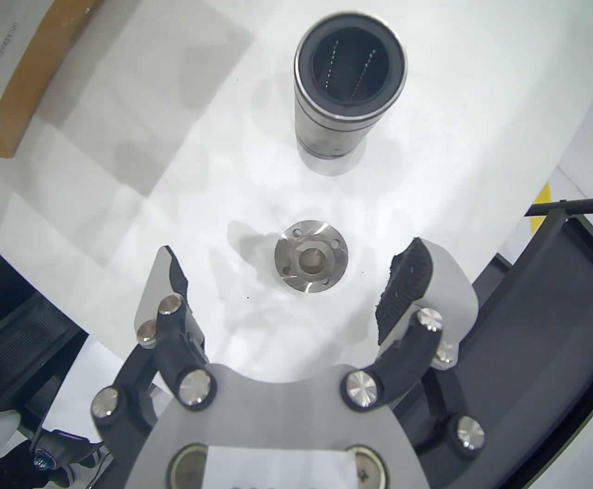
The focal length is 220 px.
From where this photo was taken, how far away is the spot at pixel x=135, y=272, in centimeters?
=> 18.1 centimeters.
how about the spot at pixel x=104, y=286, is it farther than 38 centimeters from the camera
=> No.
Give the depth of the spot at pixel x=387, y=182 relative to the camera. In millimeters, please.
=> 166 millimeters.
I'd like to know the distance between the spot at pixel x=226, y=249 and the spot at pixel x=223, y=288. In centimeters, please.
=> 3.3 centimeters.
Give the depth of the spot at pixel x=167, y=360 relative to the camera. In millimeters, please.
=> 68 millimeters.
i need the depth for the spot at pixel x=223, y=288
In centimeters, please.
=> 17.9 centimeters.
